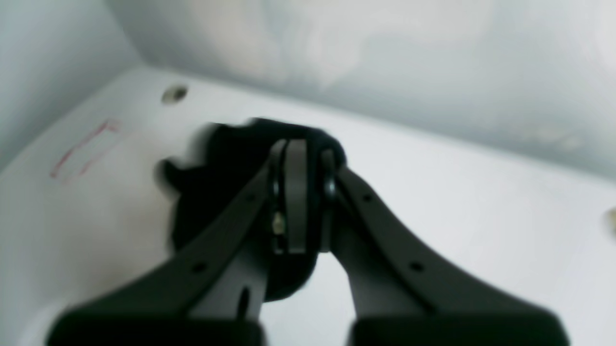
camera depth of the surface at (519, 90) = 418 millimetres
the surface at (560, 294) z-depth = 332 millimetres
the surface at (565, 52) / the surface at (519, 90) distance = 71 millimetres
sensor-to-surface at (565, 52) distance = 359 millimetres
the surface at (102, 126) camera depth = 624 millimetres
